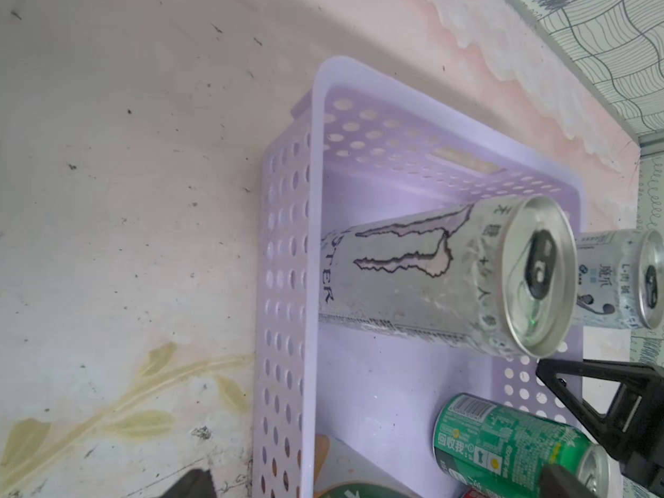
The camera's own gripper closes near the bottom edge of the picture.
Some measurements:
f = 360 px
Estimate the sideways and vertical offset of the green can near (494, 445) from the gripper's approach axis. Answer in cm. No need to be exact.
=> Aligning the claw with the green can near (494, 445) in the gripper frame takes 8cm right and 12cm down.
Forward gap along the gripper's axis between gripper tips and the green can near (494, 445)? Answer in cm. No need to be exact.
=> 12cm along the approach axis.
